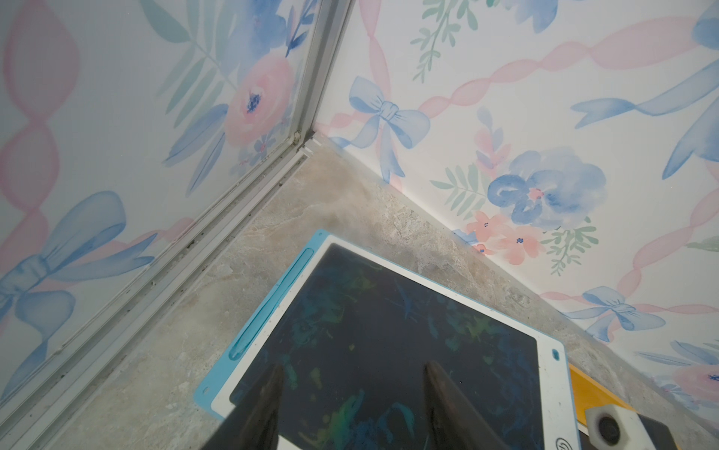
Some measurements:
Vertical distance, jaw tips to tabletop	21.1 cm.
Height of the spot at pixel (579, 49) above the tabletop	28.0 cm.
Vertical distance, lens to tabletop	30.9 cm.
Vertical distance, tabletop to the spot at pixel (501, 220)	6.5 cm.
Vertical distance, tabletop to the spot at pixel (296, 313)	7.9 cm.
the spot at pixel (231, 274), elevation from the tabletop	0.0 cm.
